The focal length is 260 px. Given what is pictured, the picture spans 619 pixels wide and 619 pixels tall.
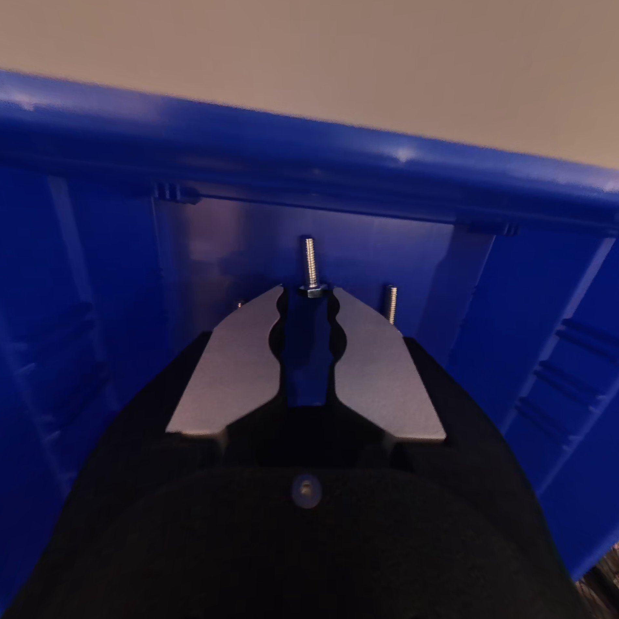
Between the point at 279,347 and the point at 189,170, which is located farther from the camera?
the point at 279,347

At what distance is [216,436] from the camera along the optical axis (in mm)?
62

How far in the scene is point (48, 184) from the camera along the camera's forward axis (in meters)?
0.068

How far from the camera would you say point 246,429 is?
0.066 m

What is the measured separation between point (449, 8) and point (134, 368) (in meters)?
0.204

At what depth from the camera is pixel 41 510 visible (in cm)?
7.4

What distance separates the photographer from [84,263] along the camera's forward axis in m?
0.082

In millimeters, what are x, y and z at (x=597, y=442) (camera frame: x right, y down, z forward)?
(123, 57, 111)

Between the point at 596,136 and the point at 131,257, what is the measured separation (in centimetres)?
24.1

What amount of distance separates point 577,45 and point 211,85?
0.170 m

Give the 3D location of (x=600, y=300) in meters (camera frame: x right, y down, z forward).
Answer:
(0.122, -0.004, 0.109)

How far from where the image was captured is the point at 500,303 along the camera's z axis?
0.150 metres

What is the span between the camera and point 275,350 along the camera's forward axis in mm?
99

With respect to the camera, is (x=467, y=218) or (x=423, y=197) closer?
(x=423, y=197)

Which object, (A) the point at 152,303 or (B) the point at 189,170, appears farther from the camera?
(A) the point at 152,303

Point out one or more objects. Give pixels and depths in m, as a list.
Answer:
- blue bin (301, 160): 0.039 m
- silver bolt (310, 265): 0.135 m

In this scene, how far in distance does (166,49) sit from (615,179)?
145mm

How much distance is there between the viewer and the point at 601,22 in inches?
4.75
